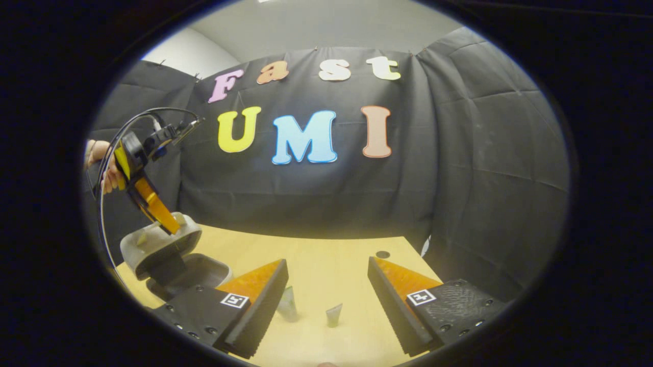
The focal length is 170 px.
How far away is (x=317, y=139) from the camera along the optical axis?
2.525 ft

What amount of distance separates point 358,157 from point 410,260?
0.558 m

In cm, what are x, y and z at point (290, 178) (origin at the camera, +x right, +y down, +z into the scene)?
(-16.6, -12.1, 83.3)

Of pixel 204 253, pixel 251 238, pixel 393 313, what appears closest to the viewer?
pixel 393 313

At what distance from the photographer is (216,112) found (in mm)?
800

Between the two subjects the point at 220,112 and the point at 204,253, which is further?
the point at 220,112

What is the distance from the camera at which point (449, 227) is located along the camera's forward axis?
601 millimetres

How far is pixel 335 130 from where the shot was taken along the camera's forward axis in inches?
29.25

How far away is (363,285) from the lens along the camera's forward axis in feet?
1.420

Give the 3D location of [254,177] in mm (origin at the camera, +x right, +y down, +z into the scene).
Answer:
(-374, -138, 864)

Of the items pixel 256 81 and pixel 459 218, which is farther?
pixel 256 81

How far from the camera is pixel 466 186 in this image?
512 millimetres

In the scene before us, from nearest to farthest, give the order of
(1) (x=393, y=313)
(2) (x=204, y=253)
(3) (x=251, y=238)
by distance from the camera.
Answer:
(1) (x=393, y=313), (2) (x=204, y=253), (3) (x=251, y=238)

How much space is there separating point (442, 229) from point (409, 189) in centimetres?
28.2

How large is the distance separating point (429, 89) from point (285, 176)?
3.178ft

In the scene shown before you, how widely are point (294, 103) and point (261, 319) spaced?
0.951 m

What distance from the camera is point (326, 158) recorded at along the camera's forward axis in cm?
78.4

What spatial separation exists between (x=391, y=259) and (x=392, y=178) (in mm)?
425

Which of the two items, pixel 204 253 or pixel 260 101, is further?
pixel 260 101

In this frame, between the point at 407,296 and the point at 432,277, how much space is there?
0.515m

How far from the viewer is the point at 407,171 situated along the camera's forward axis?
721 millimetres

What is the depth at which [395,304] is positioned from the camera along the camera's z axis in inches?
2.72

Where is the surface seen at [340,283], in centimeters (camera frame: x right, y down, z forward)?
(5.2, 28.8, 45.0)
